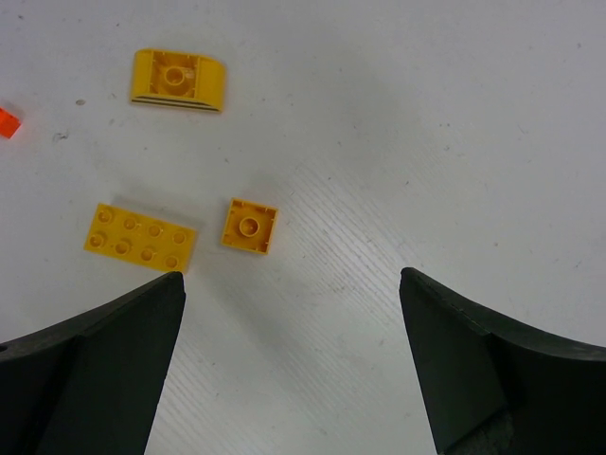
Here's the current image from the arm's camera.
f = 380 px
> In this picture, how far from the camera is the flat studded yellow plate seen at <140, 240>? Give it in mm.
240 millimetres
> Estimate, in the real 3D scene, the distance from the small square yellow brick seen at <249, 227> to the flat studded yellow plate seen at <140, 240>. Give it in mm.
70 millimetres
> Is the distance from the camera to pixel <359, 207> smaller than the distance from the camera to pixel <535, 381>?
no
